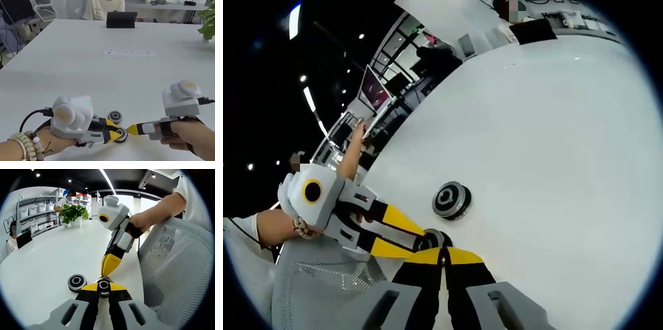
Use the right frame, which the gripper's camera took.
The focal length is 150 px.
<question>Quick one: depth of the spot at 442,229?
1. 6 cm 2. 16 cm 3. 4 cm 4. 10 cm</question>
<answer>2. 16 cm</answer>
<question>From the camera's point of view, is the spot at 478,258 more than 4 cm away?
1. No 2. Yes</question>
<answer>2. Yes</answer>
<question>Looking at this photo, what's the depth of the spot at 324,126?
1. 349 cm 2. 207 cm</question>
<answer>1. 349 cm</answer>
